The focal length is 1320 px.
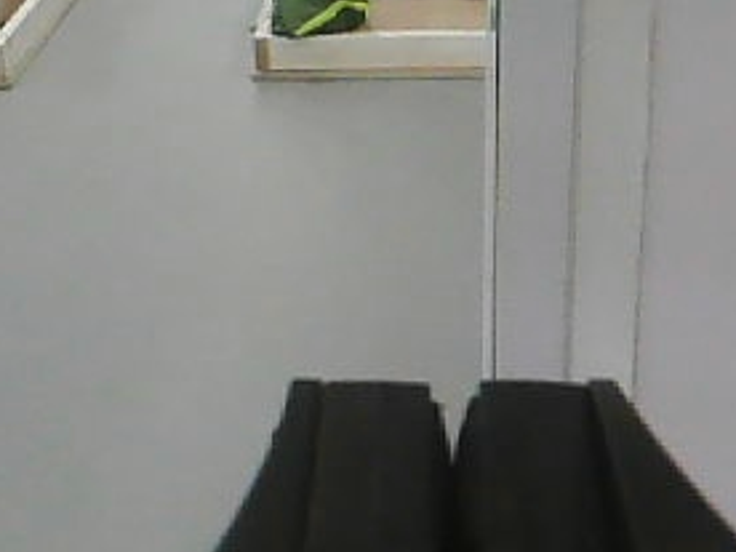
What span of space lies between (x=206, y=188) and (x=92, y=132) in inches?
14.77

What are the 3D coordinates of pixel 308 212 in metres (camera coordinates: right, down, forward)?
(-0.102, -0.111, 2.279)

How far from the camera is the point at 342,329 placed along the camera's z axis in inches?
76.69

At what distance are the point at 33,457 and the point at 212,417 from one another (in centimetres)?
22.3

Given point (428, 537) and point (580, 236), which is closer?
point (428, 537)

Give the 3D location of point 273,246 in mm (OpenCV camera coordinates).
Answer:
(-152, -50, 2167)

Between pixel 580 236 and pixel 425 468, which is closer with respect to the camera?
pixel 425 468

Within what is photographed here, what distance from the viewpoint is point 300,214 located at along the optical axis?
2270 mm

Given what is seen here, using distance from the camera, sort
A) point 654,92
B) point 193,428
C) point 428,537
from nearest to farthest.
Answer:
point 428,537, point 654,92, point 193,428

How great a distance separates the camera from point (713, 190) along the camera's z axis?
544 millimetres

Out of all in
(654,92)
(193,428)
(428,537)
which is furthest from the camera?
(193,428)

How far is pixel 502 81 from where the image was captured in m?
0.504

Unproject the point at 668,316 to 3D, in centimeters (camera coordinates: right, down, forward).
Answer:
(13.1, 1.7, 57.5)

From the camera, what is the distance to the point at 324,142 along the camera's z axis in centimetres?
253.9

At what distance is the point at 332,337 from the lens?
192.8 centimetres

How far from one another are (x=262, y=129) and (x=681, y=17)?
6.990 feet

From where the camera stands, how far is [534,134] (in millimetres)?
520

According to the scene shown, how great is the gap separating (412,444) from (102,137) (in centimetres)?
256.6

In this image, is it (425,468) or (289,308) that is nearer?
(425,468)

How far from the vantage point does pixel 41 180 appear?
243.9 centimetres

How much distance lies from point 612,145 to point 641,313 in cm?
8.4

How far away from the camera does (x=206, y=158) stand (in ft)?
8.160
